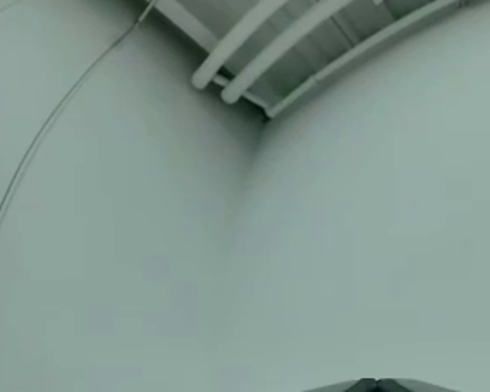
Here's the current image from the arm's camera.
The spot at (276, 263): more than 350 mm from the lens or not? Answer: Yes
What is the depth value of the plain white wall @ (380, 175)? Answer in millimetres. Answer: 659 mm
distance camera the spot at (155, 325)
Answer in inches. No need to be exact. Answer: 35 in
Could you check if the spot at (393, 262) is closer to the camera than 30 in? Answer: Yes
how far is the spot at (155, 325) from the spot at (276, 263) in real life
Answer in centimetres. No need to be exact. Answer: 48 cm
